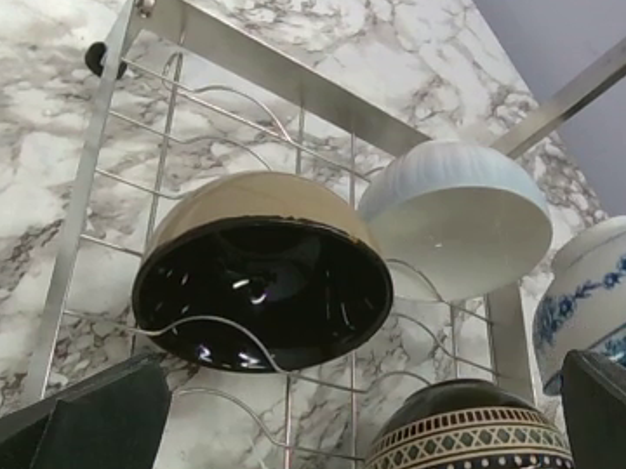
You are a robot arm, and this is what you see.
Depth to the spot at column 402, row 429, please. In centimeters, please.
Roughly 30.9 centimeters.
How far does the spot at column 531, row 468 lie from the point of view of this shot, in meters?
Roughly 0.277 meters.
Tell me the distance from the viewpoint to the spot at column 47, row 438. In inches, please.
Roughly 4.0 inches.
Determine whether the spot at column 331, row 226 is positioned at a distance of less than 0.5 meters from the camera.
Yes.
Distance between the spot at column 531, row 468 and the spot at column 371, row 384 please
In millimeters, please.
Roughly 165 millimeters.
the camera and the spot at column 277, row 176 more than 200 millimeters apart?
Yes.
